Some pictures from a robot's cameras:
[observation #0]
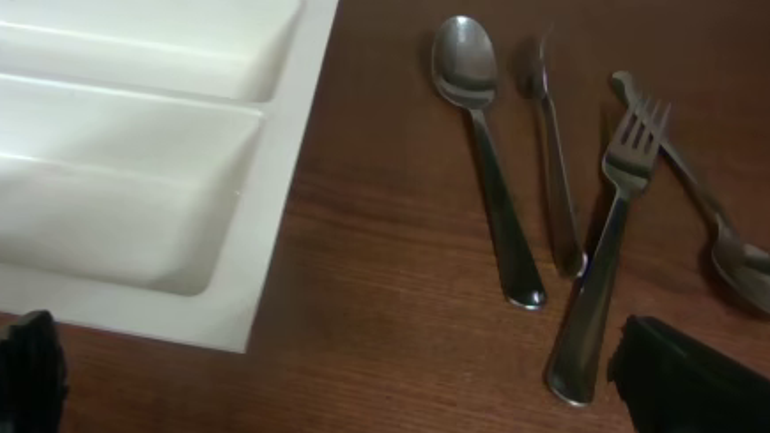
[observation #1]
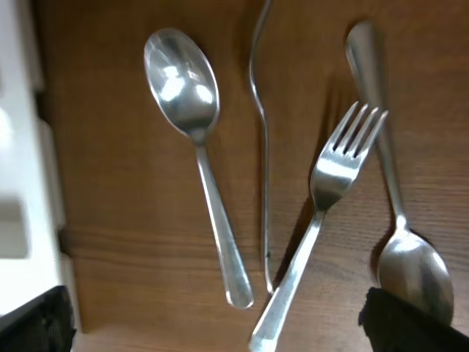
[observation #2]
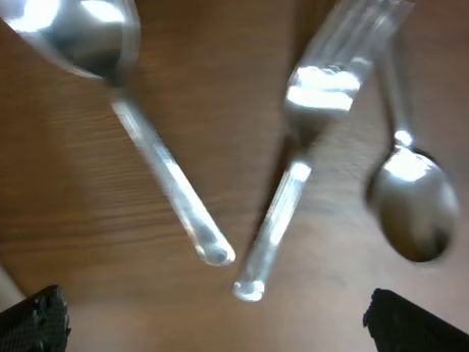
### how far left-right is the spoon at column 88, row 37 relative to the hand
left by 0.05 meters

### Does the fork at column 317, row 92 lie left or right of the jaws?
right

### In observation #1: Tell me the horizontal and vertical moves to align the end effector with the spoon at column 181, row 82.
left by 0.02 meters / up by 0.04 meters

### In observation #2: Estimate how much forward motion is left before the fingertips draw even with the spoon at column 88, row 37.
0.08 meters

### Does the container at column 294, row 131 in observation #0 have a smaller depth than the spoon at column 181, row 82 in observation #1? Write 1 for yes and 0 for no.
0

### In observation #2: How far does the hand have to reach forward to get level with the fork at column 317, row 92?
0.08 meters

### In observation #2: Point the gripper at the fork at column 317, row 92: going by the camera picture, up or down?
up

